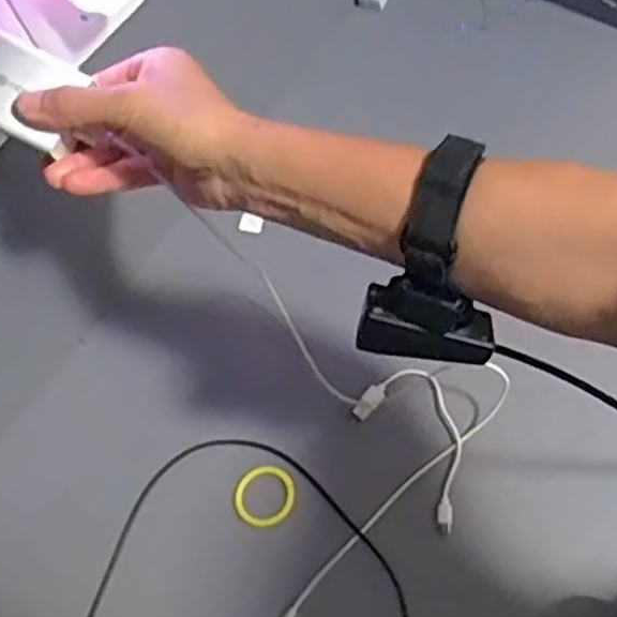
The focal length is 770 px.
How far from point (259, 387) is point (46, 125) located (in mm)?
269

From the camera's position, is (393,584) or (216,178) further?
(393,584)

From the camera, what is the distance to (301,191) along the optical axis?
38.3 centimetres

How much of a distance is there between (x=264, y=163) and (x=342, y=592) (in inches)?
12.23

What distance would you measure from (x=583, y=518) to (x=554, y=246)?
281 mm

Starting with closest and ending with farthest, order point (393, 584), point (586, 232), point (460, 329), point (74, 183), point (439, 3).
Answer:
point (586, 232), point (460, 329), point (74, 183), point (393, 584), point (439, 3)

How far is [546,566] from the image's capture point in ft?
1.724

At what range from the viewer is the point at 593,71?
2.323ft

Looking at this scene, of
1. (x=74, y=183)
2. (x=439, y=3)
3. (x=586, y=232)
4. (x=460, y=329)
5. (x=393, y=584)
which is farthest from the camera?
(x=439, y=3)

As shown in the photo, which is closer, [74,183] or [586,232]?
[586,232]

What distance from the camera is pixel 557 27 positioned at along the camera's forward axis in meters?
0.710

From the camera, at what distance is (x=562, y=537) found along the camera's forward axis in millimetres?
530

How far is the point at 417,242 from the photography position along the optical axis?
1.184ft

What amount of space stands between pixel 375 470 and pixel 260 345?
0.139 meters

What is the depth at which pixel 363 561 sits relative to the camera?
53.6 cm

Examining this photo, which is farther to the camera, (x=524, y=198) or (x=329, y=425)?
(x=329, y=425)

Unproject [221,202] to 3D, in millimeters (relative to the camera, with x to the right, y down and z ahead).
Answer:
(-43, -55, 412)

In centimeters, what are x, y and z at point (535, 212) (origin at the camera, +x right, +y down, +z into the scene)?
(10.2, -4.3, 33.3)

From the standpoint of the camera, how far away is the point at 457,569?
20.97 inches

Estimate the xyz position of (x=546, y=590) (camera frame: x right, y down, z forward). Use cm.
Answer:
(16.8, 20.0, 51.9)

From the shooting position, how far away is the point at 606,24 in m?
0.692

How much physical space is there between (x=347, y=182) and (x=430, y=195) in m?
0.043

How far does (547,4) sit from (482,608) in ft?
1.783
